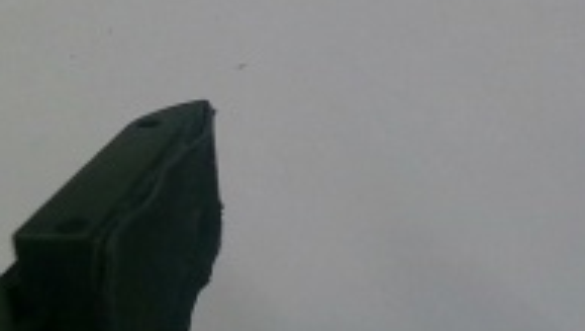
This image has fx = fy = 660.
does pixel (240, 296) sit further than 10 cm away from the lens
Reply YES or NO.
YES
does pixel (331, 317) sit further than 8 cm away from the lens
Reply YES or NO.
YES
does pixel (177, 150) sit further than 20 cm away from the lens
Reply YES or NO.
NO
